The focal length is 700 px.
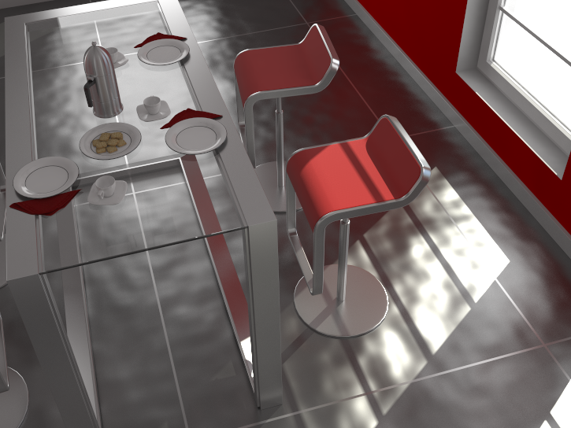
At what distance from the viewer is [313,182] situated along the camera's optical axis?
2.64 m

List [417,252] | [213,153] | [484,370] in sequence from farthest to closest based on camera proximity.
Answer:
[417,252] > [484,370] > [213,153]

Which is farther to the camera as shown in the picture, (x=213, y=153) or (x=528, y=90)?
(x=528, y=90)

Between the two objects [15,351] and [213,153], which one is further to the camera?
[15,351]

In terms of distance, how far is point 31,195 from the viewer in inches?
86.0

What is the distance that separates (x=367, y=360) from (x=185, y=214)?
1195 millimetres

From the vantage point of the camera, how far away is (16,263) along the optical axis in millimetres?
1989

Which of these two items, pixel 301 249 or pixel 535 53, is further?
pixel 535 53

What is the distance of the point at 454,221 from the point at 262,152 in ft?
3.70

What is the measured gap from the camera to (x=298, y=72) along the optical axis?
126 inches

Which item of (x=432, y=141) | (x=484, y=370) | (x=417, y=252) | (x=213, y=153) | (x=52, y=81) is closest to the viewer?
(x=213, y=153)

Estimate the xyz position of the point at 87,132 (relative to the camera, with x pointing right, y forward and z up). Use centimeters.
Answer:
(-70, 243, 29)

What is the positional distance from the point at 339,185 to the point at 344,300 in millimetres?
734

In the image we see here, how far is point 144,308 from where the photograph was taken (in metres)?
3.14

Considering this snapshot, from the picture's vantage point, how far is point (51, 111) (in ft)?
8.38

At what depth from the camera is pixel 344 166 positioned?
2.70 m

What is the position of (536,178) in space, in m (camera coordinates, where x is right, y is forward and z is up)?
(1.22, 3.48, 0.18)

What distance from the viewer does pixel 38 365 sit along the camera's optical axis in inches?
115

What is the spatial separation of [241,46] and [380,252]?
7.04 feet

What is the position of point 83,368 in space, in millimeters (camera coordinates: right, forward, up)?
(-836, 2872, -639)

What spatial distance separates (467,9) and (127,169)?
228cm

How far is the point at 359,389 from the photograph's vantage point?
2841 mm

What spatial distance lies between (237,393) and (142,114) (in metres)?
1.17
